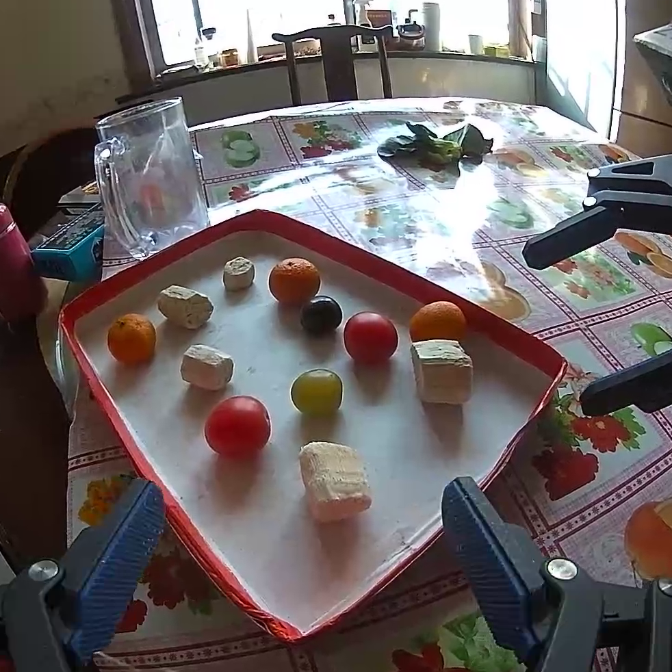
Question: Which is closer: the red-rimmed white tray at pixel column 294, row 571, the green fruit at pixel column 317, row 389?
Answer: red-rimmed white tray

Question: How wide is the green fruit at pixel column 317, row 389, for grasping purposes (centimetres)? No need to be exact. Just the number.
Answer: 3

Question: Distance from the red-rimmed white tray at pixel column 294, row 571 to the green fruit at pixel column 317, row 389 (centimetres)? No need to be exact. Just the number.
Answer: 9

